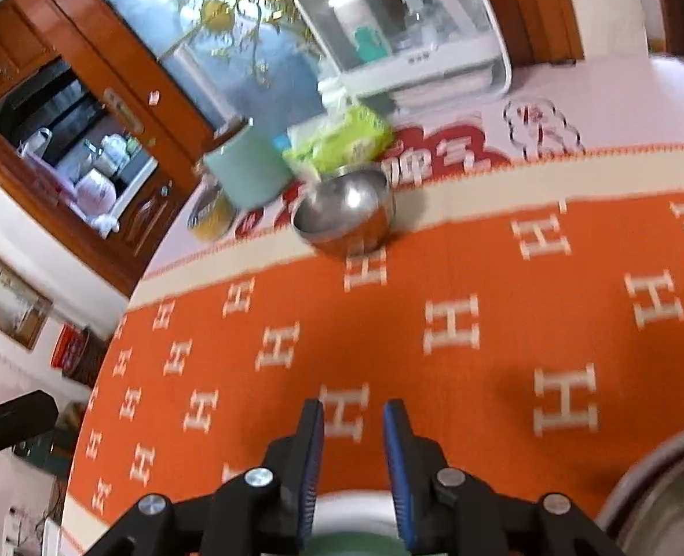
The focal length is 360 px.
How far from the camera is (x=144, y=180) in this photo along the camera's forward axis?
1467mm

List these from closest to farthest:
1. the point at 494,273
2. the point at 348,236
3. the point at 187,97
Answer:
1. the point at 494,273
2. the point at 348,236
3. the point at 187,97

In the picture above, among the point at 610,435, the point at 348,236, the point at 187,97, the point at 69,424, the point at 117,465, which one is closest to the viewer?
the point at 610,435

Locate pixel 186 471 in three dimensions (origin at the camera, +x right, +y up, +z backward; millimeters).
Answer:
(-164, -194, -301)

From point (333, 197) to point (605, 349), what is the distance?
0.995ft

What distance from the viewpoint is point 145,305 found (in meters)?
0.571

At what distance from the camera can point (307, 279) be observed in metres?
0.389

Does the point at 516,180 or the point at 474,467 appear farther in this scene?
the point at 516,180

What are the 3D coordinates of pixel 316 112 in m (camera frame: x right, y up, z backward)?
(-0.055, 0.349, -0.689)

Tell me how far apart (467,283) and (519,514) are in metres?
0.241

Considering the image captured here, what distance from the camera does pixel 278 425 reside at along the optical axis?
0.288m

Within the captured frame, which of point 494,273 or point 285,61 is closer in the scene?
point 494,273

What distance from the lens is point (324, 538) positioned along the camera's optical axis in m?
0.180

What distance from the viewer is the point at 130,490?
1.048 ft

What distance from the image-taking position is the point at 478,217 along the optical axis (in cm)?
32.8

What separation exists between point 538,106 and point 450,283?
33.1 centimetres

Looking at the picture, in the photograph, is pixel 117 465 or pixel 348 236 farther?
pixel 117 465

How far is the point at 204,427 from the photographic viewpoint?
327mm

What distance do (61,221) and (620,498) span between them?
1.531 metres

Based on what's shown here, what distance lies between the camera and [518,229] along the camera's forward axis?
0.968ft

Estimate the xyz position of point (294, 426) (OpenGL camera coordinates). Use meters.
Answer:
(-0.041, -0.125, -0.280)

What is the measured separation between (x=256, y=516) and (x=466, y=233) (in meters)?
0.309

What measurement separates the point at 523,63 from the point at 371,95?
1.012 ft
